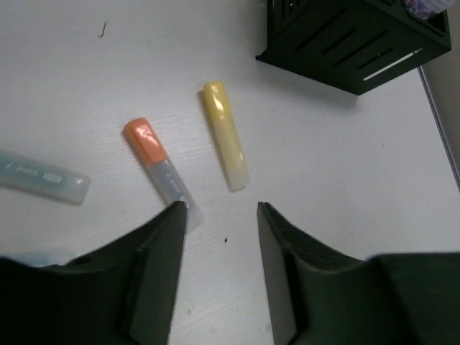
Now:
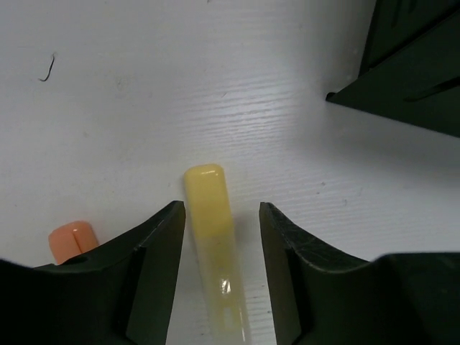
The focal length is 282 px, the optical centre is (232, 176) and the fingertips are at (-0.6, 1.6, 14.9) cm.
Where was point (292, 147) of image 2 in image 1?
[245, 82]
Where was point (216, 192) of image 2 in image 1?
[222, 99]
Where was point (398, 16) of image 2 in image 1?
[285, 15]
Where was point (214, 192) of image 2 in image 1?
[220, 98]
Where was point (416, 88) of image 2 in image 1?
[297, 43]
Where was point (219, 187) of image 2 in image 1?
[222, 95]
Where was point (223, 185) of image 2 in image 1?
[224, 95]
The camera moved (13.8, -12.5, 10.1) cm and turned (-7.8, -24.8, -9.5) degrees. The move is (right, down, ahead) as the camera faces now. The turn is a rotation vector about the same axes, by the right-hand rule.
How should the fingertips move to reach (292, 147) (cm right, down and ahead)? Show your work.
Match in image 1: (245, 82)
Lens distortion: small
Without the rotation = (245, 82) rotated by (7.8, 24.8, 9.5) degrees = (407, 35)
Shift in x = 407 - 292 = 115 px
Pixels from centre = 407 - 232 = 175 px
Depth = (focal length × move right - pixels from centre × move ahead) / shift = (282 × 13.8 - 175 × 10.1) / 115 = (3891.6 - 1767.5) / 115 = 2124.1 / 115 = 18.5 cm
Right of the camera = (x - centre x) × depth / focal length = (292 - 232) × 18.5 / 282 = 3.9 cm
Down from the camera = (y - centre y) × depth / focal length = (147 - 176) × 18.5 / 282 = -1.9 cm
From the fingertips = (right, down, depth) - fingertips = (3.9, -1.9, 18.5) - (-0.6, 1.6, 14.9) = (4.5, -3.5, 3.6) cm
Between the fingers? no
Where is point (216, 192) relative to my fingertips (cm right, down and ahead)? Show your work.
Match in image 1: (222, 99)
Lens distortion: small
Without the rotation = (222, 99) rotated by (7.8, 24.8, 9.5) degrees = (372, 56)
Shift in x = 372 - 216 = 156 px
Pixels from centre = 372 - 232 = 140 px
Depth = (focal length × move right - pixels from centre × move ahead) / shift = (282 × 13.8 - 140 × 10.1) / 156 = (3891.6 - 1414) / 156 = 2477.6 / 156 = 15.9 cm
Right of the camera = (x - centre x) × depth / focal length = (216 - 232) × 15.9 / 282 = -0.9 cm
Down from the camera = (y - centre y) × depth / focal length = (192 - 176) × 15.9 / 282 = 0.9 cm
From the fingertips = (right, down, depth) - fingertips = (-0.9, 0.9, 15.9) - (-0.6, 1.6, 14.9) = (-0.3, -0.7, 1.0) cm
Between the fingers? maybe
